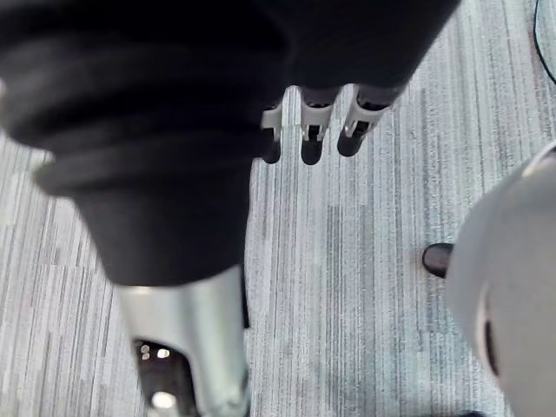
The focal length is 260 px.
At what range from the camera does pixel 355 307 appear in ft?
1.65

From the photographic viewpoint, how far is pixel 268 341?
1.817 ft

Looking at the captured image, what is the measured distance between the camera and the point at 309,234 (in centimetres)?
55.8

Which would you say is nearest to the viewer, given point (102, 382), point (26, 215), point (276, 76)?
point (276, 76)

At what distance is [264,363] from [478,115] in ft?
2.08

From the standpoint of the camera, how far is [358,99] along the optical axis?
97 mm

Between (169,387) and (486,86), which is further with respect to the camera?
(486,86)

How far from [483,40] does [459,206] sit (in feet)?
1.08

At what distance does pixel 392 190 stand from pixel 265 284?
32.7 cm

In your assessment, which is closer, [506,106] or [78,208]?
[78,208]

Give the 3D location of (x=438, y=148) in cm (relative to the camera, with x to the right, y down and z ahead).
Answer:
(31.8, -13.3, 49.2)

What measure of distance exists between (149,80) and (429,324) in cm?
55.2

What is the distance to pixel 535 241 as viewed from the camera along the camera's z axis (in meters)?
0.14

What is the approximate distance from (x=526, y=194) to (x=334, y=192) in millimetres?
407

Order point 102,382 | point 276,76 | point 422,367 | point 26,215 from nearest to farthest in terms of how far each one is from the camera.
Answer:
point 276,76 → point 422,367 → point 102,382 → point 26,215

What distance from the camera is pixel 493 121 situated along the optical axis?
0.46 m

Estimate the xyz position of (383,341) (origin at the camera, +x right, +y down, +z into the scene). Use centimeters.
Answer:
(20.8, 22.6, 47.8)

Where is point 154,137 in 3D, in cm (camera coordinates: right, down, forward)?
(-2.0, -1.4, 4.5)

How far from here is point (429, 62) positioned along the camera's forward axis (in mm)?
524

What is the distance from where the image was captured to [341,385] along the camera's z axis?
490 millimetres

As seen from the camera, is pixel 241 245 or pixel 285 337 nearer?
pixel 241 245

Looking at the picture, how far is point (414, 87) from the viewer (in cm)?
52.7

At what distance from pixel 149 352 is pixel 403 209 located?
1.716 feet
